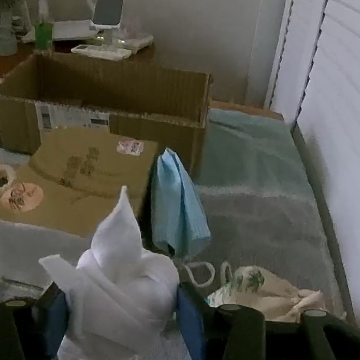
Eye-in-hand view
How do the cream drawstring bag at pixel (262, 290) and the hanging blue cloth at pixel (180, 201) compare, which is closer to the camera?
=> The cream drawstring bag.
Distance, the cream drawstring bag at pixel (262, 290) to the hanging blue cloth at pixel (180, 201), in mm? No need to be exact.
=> 92 millimetres.
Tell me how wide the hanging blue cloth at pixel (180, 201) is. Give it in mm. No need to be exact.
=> 37 millimetres.
